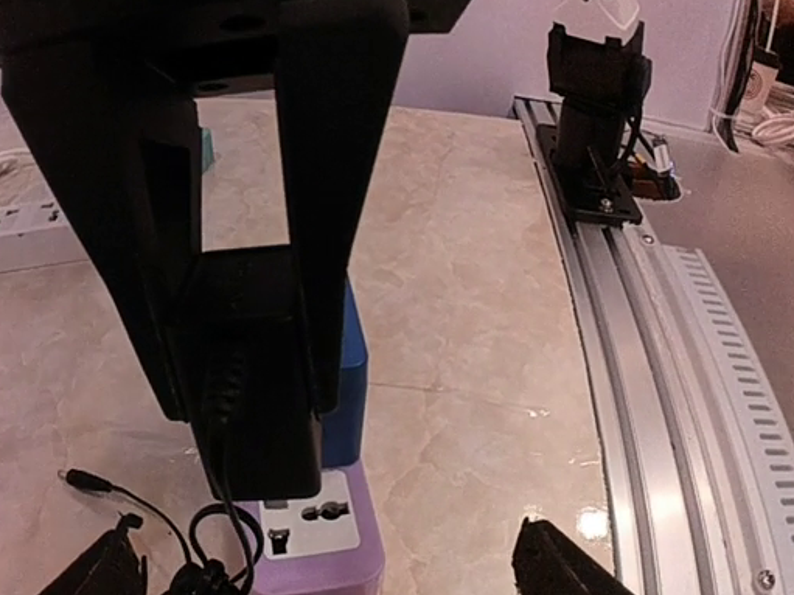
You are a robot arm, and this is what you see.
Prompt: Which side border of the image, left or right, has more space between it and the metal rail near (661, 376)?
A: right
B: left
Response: B

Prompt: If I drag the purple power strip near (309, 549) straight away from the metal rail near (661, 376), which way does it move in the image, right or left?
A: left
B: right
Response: A

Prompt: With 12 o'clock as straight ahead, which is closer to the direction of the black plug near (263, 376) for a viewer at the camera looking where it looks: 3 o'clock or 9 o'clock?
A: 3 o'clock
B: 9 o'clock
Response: B

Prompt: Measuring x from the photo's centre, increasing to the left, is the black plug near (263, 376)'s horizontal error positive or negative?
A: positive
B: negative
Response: A

